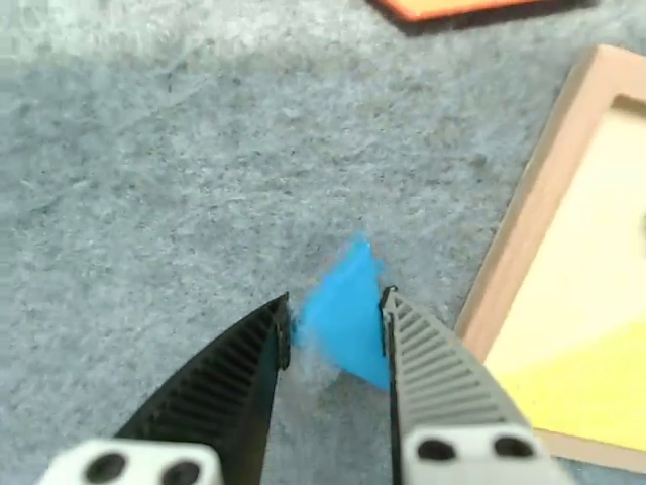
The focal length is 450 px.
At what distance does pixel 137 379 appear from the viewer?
0.500ft

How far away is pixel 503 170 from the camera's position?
0.127m

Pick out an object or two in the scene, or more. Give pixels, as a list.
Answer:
- blue triangle (343, 323)

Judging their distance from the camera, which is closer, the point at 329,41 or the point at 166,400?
the point at 166,400

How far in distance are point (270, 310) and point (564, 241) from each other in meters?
0.086

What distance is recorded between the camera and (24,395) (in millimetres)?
155

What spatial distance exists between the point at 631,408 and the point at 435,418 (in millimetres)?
103

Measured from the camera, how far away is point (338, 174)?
5.06 inches

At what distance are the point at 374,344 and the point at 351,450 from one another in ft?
0.173

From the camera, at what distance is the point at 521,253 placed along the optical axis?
12.7 centimetres

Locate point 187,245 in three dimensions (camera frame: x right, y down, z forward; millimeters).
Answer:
(-40, 1, 137)

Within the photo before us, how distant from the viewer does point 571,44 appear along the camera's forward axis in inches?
4.53

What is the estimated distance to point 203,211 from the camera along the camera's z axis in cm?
13.3

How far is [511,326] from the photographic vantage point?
0.464ft

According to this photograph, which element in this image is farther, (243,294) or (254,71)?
(243,294)

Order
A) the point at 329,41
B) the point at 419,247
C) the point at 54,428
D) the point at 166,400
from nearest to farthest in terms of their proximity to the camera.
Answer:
1. the point at 166,400
2. the point at 329,41
3. the point at 419,247
4. the point at 54,428

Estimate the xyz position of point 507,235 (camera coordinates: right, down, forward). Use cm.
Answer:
(5.1, -0.2, 12.7)

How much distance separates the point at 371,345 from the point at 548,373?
0.059 m
